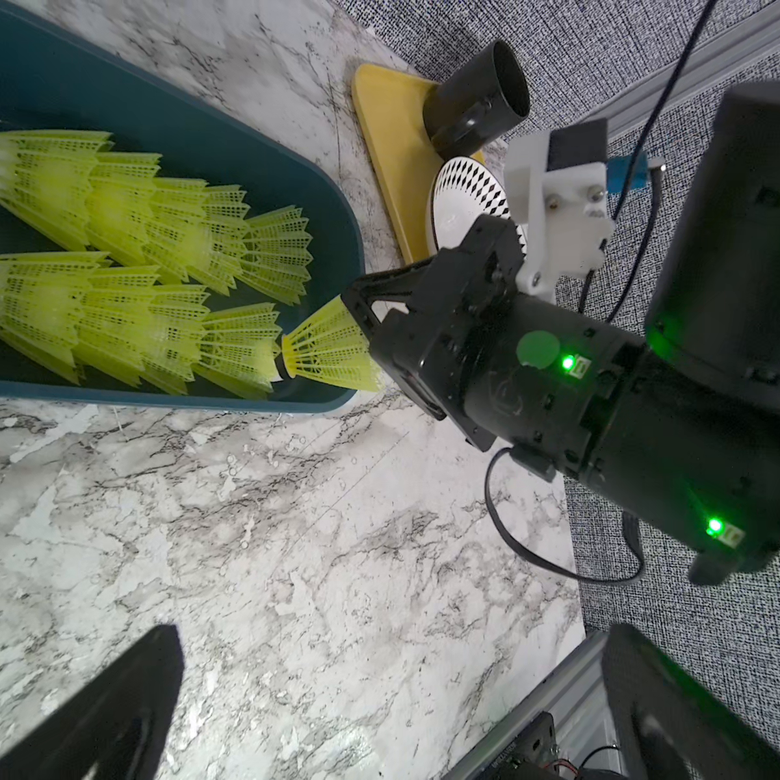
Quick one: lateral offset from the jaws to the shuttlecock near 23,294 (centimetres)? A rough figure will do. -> Left 17 centimetres.
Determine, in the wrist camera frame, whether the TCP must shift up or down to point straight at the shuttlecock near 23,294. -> Up.
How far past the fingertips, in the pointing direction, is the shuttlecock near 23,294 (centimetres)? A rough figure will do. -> Around 14 centimetres.
